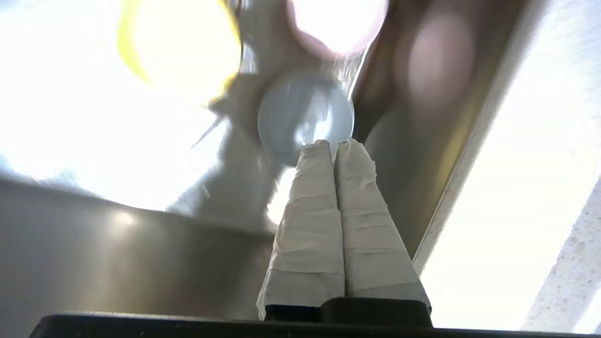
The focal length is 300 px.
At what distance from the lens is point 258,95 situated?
384mm

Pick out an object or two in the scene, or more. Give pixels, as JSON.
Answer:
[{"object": "grey-blue bowl", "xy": [300, 113]}]

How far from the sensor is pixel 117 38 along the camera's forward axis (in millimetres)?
336

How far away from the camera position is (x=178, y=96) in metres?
0.363

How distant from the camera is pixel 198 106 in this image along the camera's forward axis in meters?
0.371
